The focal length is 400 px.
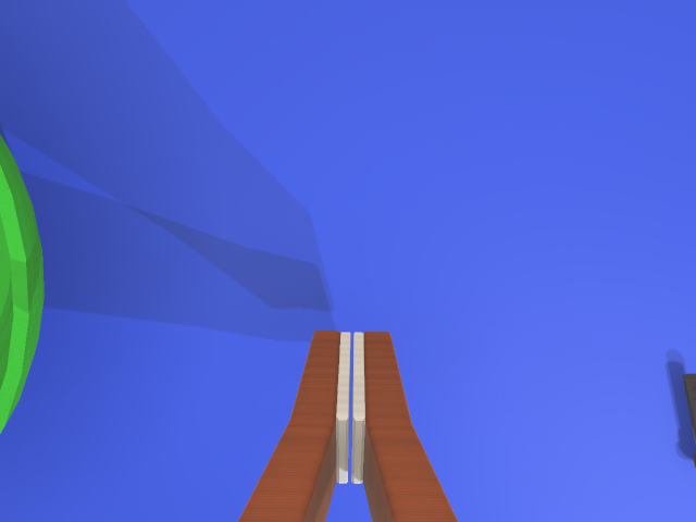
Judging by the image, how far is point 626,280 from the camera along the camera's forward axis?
0.105 meters

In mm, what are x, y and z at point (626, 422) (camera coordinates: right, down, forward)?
(75, 44, 109)

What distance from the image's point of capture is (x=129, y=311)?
112mm

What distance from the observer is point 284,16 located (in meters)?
0.100

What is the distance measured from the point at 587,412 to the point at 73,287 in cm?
14.5

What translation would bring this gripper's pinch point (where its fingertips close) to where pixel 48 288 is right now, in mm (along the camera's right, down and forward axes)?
(-84, -16, 19)

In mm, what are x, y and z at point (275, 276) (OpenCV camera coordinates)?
(-19, 4, 109)

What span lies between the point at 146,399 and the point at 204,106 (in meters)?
0.083

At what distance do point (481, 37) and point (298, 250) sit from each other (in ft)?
0.228

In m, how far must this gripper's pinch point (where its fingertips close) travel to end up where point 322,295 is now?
0.023

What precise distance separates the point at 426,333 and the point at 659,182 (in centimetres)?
6.9

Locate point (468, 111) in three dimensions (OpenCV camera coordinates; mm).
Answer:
(30, -37, 101)

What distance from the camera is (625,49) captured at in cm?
9.8

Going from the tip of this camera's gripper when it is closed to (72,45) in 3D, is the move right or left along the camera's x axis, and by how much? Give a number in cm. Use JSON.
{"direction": "left", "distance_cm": 7.1}

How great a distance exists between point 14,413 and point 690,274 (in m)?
0.189

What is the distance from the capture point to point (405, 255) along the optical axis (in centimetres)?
10.6

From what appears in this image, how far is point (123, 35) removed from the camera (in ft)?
0.336

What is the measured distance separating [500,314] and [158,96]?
106 mm

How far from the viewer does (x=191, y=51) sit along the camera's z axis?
10.2 centimetres

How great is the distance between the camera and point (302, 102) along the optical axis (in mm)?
103

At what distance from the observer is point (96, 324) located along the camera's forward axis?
4.44 inches
